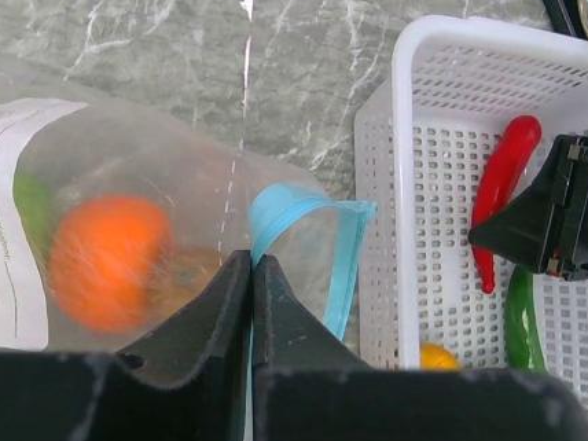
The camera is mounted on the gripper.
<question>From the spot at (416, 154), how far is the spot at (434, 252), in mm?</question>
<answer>around 83 millimetres</answer>
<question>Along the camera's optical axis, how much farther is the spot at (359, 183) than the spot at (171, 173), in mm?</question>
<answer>around 57 millimetres</answer>
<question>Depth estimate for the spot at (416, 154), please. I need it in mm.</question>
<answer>around 451 millimetres</answer>
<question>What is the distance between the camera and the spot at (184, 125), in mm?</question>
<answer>around 361 millimetres</answer>
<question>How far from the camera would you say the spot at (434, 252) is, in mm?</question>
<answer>around 452 millimetres</answer>
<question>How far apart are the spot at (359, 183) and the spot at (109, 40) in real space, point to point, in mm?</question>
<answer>around 204 millimetres</answer>
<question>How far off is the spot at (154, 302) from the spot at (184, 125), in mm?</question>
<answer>around 134 millimetres</answer>
